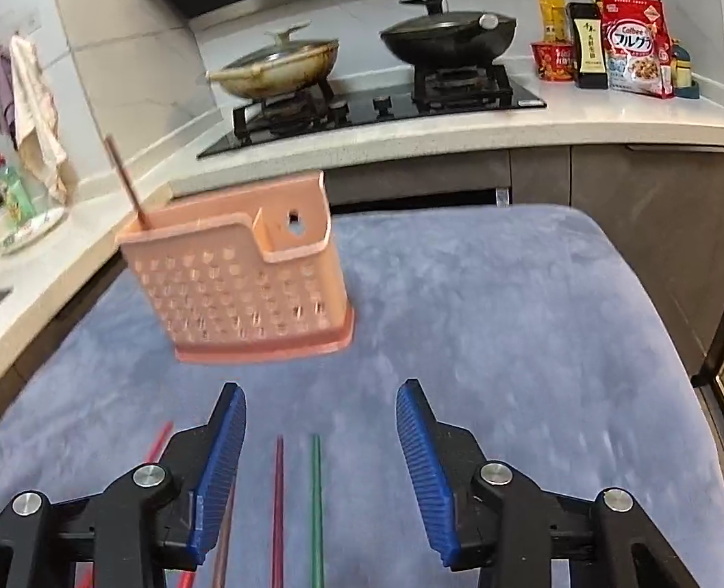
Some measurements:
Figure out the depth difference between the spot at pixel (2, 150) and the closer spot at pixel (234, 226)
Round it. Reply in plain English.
Roughly 0.47 m.
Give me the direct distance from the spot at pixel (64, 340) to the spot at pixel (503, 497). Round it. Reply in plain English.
0.59 m or so.
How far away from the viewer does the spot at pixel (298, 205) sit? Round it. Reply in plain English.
Looks like 0.36 m.
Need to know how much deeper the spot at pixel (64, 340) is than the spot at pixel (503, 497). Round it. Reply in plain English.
0.41 m farther.
